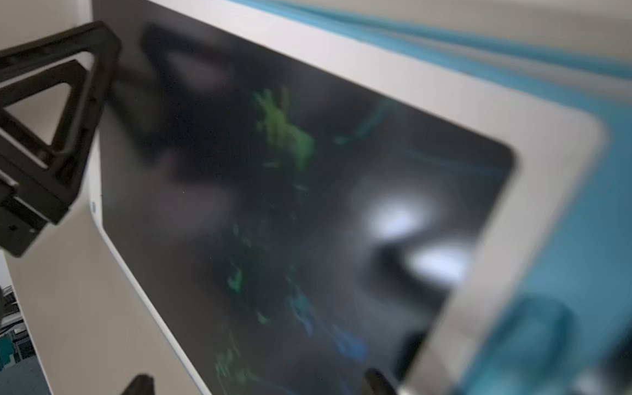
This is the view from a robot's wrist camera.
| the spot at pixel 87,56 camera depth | 160 millimetres |
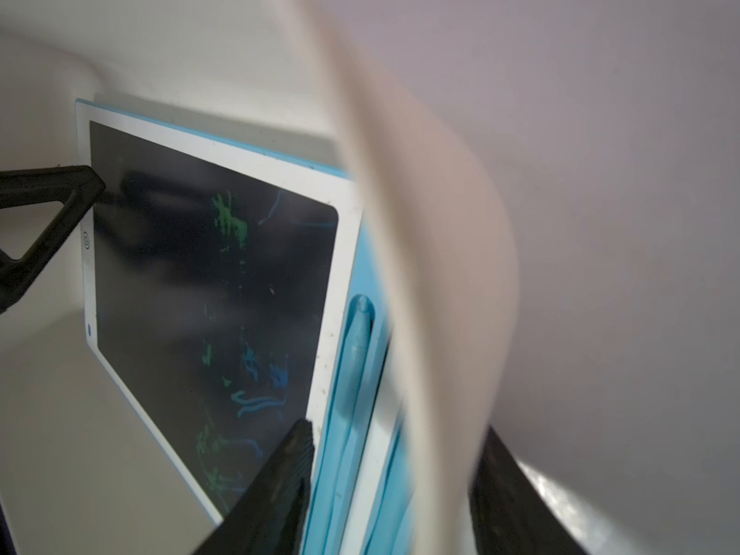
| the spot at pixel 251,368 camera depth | 135 millimetres |
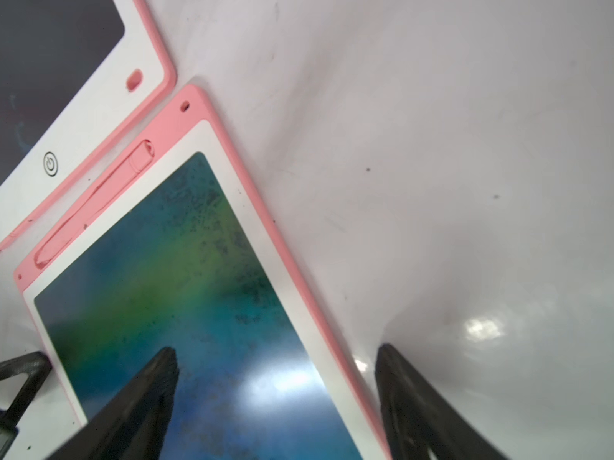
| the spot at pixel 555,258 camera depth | 85 millimetres |
